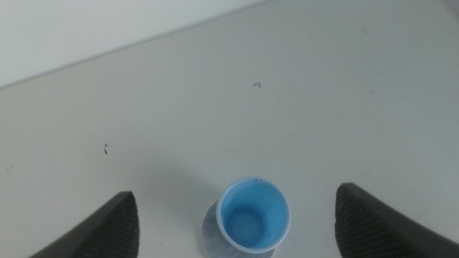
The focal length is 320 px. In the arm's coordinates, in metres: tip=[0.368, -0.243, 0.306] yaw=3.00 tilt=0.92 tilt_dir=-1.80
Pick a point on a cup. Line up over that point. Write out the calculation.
Cup: pixel (254, 215)
Where the gripper would land: below the image
Gap right in the image ≈ 0.048 m
Gap up in the image ≈ 0.070 m
Image right, in the arm's axes = (cos(yaw), sin(yaw)) = (cos(3.00), sin(3.00)) = (-0.990, 0.141)
Image up, in the arm's axes = (-sin(yaw), cos(yaw)) = (-0.141, -0.990)
Move = gap right × image right + gap up × image up = 0.048 × (-0.990, 0.141) + 0.070 × (-0.141, -0.990) = (-0.057, -0.063) m
New position = tip + move = (0.368, -0.243) + (-0.057, -0.063) = (0.311, -0.306) m
Distance to move = √((-0.057)² + (-0.063)²) = 0.085 m
Lined up before moving (within 0.02 m)? 0.085 ≥ 0.02, so no
